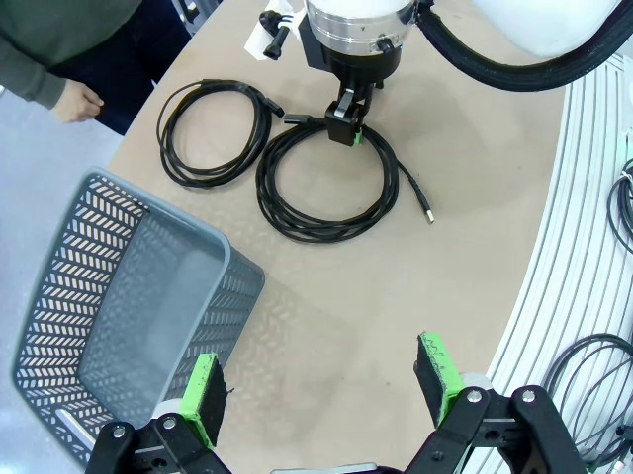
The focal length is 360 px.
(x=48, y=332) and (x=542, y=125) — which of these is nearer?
(x=48, y=332)

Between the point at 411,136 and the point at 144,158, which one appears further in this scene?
the point at 144,158

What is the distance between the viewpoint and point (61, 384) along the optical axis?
388mm

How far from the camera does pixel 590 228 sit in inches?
15.89

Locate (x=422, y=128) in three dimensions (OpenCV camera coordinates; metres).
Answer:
(0.143, -0.147, 0.426)

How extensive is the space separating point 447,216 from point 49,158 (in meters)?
1.911

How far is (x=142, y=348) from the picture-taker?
1.396ft

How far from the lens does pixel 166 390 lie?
28.4cm

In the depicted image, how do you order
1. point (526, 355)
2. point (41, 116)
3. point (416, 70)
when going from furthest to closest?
point (41, 116) > point (416, 70) > point (526, 355)

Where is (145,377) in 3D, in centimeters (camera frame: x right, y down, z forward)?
(-21.7, 17.5, 41.6)

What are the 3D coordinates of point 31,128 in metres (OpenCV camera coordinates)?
(-1.632, -0.677, 1.563)

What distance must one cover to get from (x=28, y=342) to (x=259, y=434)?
12.40 inches

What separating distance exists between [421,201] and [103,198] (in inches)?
15.16

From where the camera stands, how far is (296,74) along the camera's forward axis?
46.3 cm

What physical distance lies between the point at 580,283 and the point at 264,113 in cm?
49.2

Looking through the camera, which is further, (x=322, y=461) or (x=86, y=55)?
(x=86, y=55)

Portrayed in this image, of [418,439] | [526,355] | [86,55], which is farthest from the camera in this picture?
[86,55]

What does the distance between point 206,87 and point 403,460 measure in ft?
1.798

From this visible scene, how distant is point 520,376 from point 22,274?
6.347 feet

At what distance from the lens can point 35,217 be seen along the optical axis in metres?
1.411

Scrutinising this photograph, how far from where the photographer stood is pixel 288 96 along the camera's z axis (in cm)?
45.5

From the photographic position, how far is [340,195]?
0.415 meters

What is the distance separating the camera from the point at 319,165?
426mm
